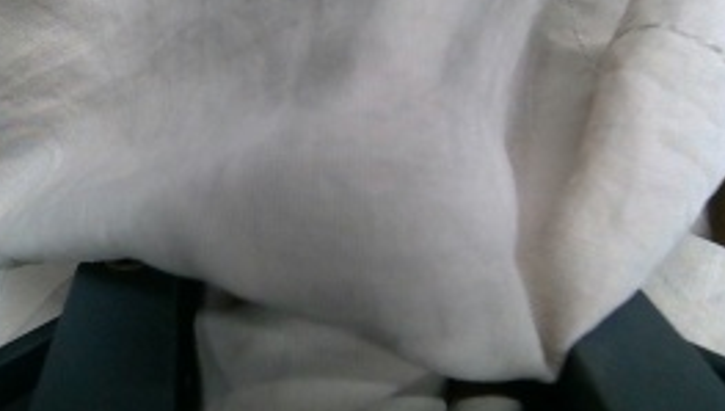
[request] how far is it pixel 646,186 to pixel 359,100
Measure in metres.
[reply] Somewhere around 0.035 metres.
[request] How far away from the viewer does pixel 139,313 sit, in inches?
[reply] Close to 2.6 inches.
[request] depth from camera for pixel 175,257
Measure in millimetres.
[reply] Close to 66 millimetres.
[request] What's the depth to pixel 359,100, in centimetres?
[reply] 6.3 centimetres, roughly.
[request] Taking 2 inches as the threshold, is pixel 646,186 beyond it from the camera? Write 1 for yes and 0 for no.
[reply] 1
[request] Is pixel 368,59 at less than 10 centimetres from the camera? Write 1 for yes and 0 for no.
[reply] 1
